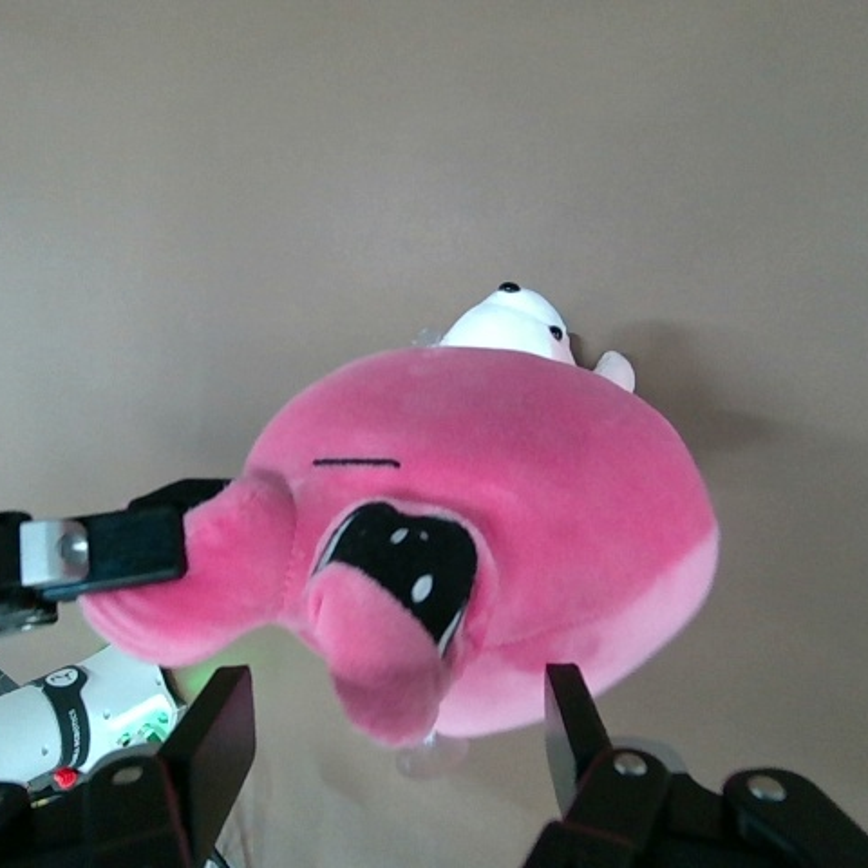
The toy located at 462,519 is on the left or the right of the end effector?

Right, no doubt.

How far ahead of your fingertips is the toy located at 462,519, counting only the way the gripper faces? Roughly is fine.

It's 2 inches.

